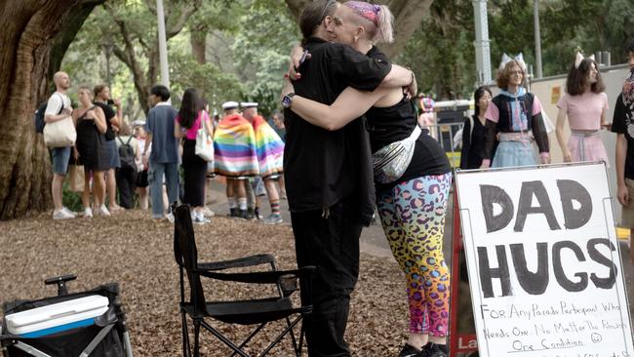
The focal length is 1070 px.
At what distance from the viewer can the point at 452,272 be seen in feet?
16.5

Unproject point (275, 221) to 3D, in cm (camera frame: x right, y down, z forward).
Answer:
(-59, 62, 1518)

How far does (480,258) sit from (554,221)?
1.36ft

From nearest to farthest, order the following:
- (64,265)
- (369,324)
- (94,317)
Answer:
(94,317)
(369,324)
(64,265)

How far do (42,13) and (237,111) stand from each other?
3569 millimetres

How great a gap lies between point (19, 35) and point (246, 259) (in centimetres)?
901

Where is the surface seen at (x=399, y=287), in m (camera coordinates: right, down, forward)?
(0.65, 0.86, 8.46)

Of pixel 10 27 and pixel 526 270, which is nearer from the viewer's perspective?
pixel 526 270

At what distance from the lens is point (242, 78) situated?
72.3 meters

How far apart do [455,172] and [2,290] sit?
579 centimetres

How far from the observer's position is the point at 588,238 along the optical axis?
491cm

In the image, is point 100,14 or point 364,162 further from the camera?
point 100,14

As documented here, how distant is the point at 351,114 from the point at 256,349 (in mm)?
2149

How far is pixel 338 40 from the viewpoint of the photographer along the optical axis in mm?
4973

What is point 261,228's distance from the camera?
13.8 m

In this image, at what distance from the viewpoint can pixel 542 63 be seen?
179 ft

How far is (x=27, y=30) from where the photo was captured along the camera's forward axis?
13367mm

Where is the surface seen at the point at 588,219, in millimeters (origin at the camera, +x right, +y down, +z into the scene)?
(1257, 192, 4934)

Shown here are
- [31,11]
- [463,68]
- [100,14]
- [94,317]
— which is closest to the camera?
[94,317]

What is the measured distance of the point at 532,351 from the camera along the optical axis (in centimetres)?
475

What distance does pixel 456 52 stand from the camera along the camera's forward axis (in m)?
36.8

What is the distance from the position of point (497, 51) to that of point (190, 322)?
3206 centimetres
